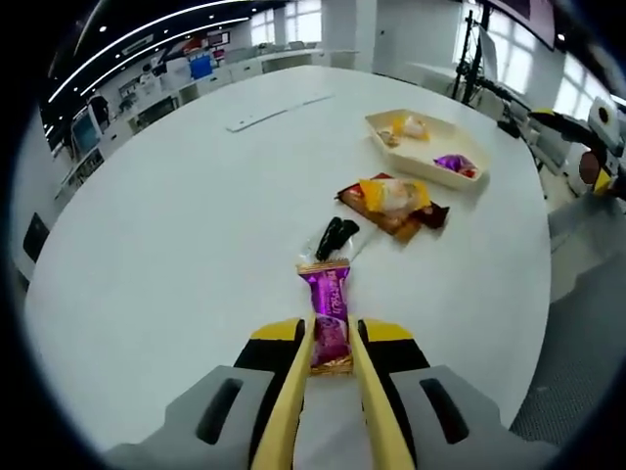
the tray @ 423,149 depth (from camera) (inches):
11.4
depth at the purple candy @ 330,316 (inches):
5.1
est. distance the white bench @ 175,225 to the tray @ 423,149 (inches):
14.7
the white bench @ 175,225 camera distance (inches):
8.1
the surface at 210,303 depth (inches):
6.0
distance the surface at 262,332 to the purple candy @ 330,316 (inches):
2.1
real distance the surface at 225,127 to the surface at 370,57 (inches):
178.7
